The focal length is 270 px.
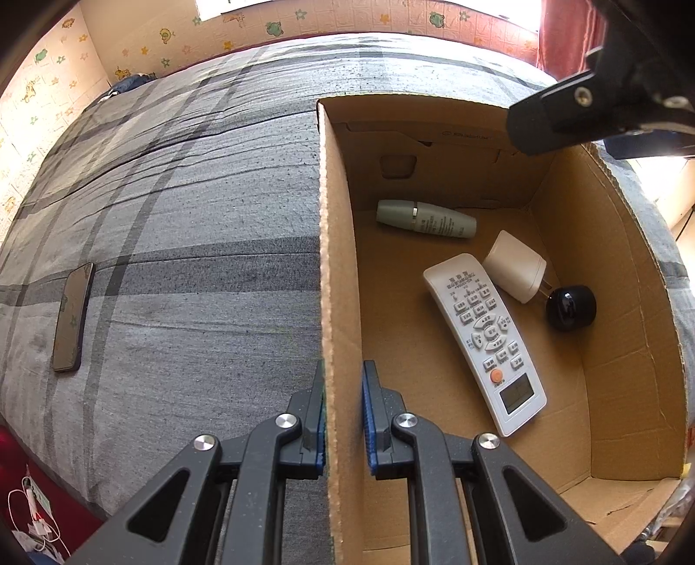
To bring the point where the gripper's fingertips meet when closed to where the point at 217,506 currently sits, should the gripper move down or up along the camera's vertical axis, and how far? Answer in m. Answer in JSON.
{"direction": "down", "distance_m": 0.023}

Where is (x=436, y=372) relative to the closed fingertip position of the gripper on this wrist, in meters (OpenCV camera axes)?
(0.066, 0.016, 0.047)

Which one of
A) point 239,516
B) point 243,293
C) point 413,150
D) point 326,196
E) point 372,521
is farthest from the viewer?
point 243,293

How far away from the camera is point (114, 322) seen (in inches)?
8.13

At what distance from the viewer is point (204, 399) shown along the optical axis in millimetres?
175

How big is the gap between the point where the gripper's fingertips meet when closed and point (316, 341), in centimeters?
6.4

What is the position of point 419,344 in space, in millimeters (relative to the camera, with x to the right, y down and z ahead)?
(55, 32, 186)

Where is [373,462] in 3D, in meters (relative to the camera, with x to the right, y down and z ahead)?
(0.009, 0.048, 0.069)

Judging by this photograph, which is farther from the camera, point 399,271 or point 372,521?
point 399,271

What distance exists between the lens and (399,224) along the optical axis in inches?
8.48

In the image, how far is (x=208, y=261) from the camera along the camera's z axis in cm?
22.9

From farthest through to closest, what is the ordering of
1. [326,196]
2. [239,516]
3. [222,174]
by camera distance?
1. [222,174]
2. [326,196]
3. [239,516]

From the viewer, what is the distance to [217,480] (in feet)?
0.19

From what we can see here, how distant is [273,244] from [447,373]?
178 mm

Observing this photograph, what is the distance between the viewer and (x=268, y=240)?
0.763ft

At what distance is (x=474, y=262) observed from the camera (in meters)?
0.18

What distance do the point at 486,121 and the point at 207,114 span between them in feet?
1.61

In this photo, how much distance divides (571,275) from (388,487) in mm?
236

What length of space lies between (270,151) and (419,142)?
20.5cm

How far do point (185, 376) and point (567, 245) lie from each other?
0.35 meters

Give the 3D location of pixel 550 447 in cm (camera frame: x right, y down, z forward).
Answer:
(16.6, 11.8, 14.2)

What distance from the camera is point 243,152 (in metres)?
0.30

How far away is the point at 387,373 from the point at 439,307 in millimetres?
58

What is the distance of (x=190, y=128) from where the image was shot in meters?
0.36

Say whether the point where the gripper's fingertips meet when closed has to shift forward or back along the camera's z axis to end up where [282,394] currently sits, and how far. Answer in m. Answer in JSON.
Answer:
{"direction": "forward", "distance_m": 0.046}

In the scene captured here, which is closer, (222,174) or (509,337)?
(509,337)
